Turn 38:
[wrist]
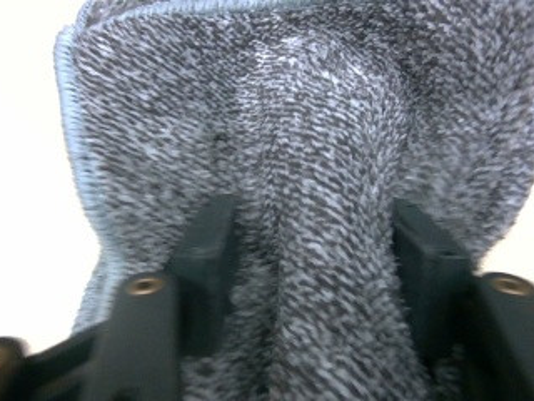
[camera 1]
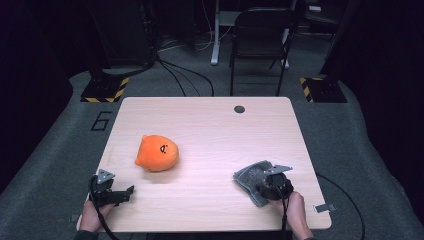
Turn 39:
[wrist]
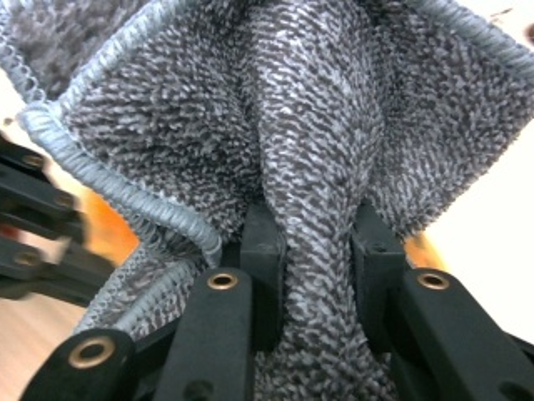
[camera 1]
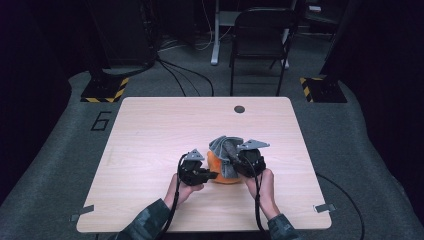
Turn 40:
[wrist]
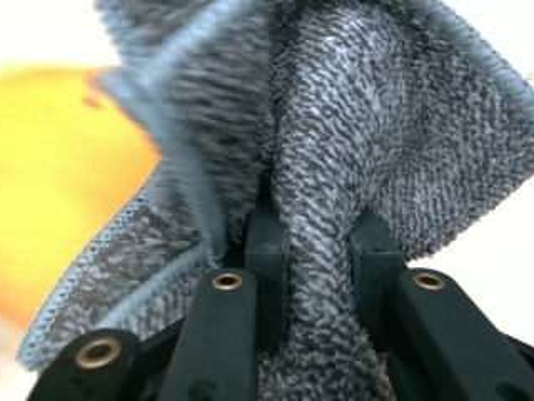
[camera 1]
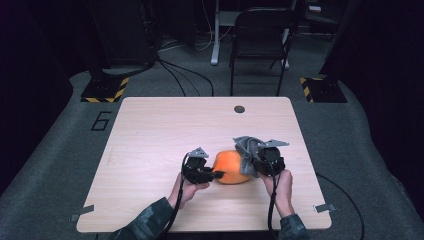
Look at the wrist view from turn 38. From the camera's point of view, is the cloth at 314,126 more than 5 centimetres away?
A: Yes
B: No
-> A
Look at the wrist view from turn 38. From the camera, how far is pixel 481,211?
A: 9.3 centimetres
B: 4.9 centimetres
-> A
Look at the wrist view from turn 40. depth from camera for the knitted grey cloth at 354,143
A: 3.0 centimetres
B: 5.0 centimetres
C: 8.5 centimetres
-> C
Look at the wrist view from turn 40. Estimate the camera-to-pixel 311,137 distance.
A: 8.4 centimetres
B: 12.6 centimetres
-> A
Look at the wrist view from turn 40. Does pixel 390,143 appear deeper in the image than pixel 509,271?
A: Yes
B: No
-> B
